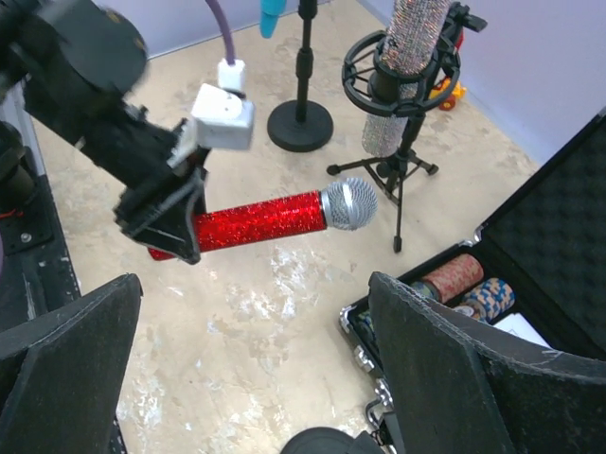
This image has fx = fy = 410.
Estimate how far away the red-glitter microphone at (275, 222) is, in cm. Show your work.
Physical size: about 17.2 cm
Edge pixels: (199, 241), (376, 198)
Size in pixels = sqrt((376 - 199)^2 + (241 - 198)^2) = 182 px
Depth = focal length * physical size / size in pixels = 410 * 17.2 / 182 = 38.7 cm
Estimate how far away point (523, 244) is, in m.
0.495
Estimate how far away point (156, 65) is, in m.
0.789
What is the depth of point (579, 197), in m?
0.438
